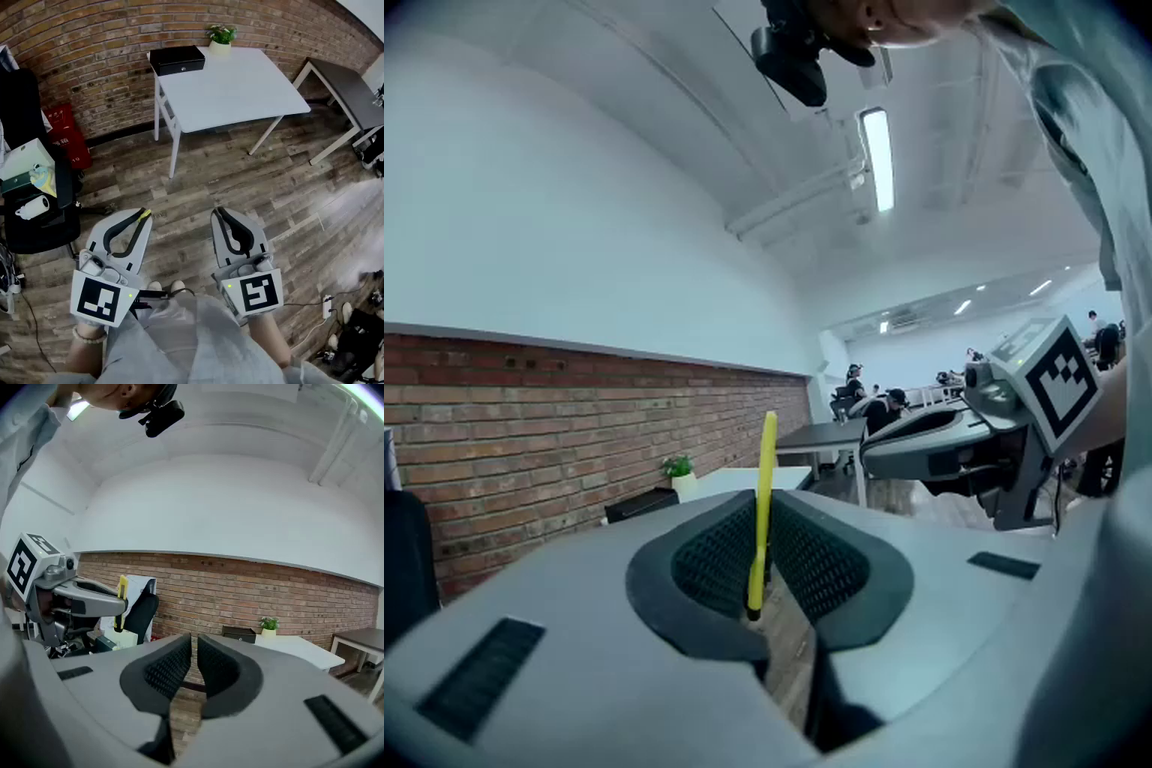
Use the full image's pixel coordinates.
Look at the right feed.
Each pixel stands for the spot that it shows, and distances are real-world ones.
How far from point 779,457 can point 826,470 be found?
149.1 cm

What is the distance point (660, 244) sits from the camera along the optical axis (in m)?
1.146

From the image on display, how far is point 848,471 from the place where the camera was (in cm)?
290.5

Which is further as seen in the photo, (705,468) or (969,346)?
(969,346)

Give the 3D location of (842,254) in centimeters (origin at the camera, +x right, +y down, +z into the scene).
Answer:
(117.4, -203.9, 318.6)

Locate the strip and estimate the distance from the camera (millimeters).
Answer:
(763, 507), 98 millimeters

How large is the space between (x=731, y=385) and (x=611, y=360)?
0.934m

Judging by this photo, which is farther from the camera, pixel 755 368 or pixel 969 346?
pixel 969 346

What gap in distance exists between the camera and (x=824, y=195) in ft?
5.811

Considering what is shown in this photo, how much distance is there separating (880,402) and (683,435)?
2401mm

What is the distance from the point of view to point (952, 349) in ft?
14.343

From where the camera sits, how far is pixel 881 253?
2.928 m

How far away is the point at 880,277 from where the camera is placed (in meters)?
2.986

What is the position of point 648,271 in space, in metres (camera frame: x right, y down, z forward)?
(-0.632, -0.596, 1.046)

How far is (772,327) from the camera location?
233.3cm

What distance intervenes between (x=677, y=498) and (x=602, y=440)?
0.417m

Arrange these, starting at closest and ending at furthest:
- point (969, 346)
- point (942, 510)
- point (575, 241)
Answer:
point (575, 241) → point (942, 510) → point (969, 346)

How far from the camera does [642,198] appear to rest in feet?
3.416
